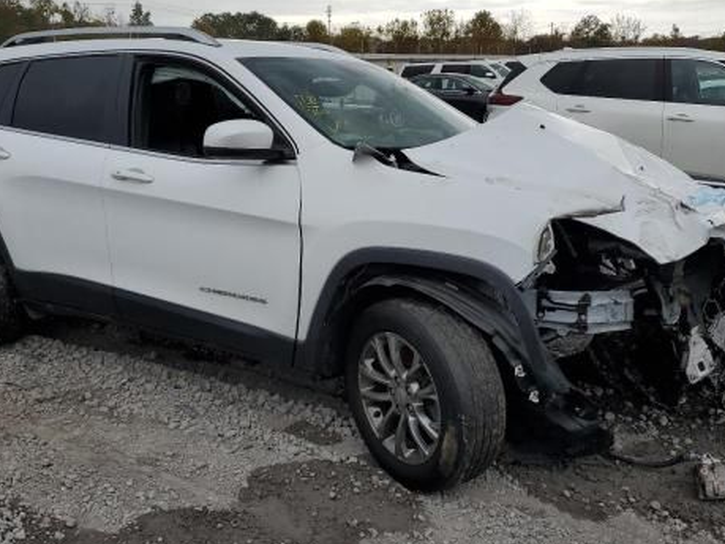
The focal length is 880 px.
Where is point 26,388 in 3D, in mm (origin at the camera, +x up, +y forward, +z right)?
(-621, 4697, -1801)

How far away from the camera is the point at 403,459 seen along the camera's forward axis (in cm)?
354

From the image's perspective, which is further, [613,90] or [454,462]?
[613,90]

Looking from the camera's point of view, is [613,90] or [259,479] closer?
[259,479]

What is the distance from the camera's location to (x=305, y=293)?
3718 millimetres

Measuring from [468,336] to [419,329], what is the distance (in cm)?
19

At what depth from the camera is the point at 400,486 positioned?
11.9 feet

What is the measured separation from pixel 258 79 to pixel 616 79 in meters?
6.61

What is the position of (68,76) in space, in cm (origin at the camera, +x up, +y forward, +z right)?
(105, 470, -158)

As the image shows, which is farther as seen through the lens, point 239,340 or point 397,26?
point 397,26

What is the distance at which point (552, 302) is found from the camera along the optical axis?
11.1 feet

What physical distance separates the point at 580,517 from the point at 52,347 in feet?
10.9

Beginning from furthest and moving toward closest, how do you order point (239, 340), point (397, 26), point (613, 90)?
point (397, 26) > point (613, 90) > point (239, 340)

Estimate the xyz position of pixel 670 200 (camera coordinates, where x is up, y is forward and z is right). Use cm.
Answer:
(29, 355, 123)

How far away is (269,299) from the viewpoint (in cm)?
385

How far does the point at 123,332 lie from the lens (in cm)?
554

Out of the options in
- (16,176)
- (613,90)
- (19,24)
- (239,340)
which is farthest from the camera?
(19,24)

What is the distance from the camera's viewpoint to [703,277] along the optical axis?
369cm

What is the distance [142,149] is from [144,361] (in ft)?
4.47

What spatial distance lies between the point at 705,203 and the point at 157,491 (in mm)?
2550

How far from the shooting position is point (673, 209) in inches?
138

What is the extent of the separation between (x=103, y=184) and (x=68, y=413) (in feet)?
3.78

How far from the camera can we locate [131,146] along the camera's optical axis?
14.2 feet
